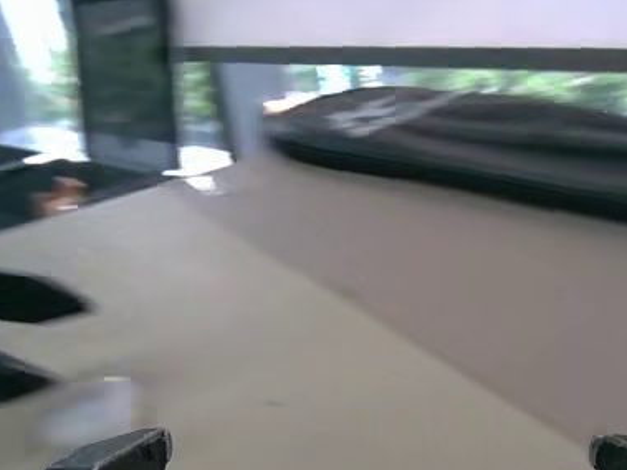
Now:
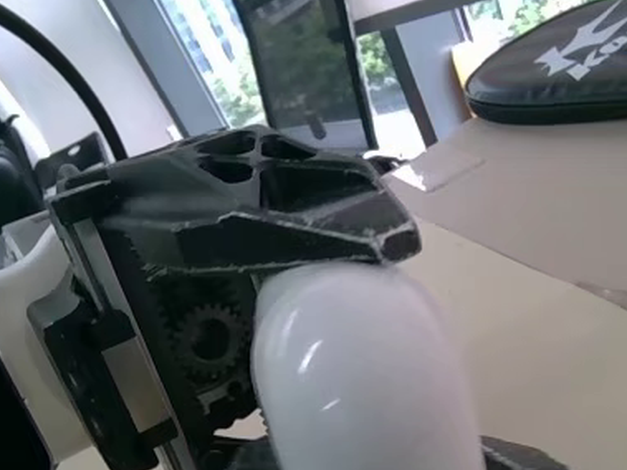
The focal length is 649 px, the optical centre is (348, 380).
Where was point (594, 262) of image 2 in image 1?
[339, 268]
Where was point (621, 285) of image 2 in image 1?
[354, 286]
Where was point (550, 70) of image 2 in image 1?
[339, 125]
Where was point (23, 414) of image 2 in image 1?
out of view
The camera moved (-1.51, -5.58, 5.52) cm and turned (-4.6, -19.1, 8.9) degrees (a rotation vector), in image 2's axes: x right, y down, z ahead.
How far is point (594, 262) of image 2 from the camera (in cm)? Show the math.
Same point in image 1: (339, 268)
Lens distortion: small
Without the rotation = (339, 268) rotated by (4.6, 19.1, -8.9) degrees = (540, 192)
Shift in y = 192 − 262 = -70 px
Pixels from centre = 192 − 380 = -188 px
Depth = (focal length × move down − pixels from centre × move ahead) ÷ shift = (649 × (-5.58) − (-188) × 5.52) ÷ (-70) = (-3621.42 − (-1037.76)) ÷ (-70) = -2583.66 ÷ (-70) = 36.9 cm
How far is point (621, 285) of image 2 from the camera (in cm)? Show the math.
Same point in image 1: (354, 286)
Lens distortion: small
Without the rotation = (354, 286) rotated by (4.6, 19.1, -8.9) degrees = (560, 207)
Shift in y = 207 − 285 = -78 px
Pixels from centre = 207 − 380 = -173 px
Depth = (focal length × move down − pixels from centre × move ahead) ÷ shift = (649 × (-5.58) − (-173) × 5.52) ÷ (-78) = (-3621.42 − (-954.96)) ÷ (-78) = -2666.46 ÷ (-78) = 34.2 cm
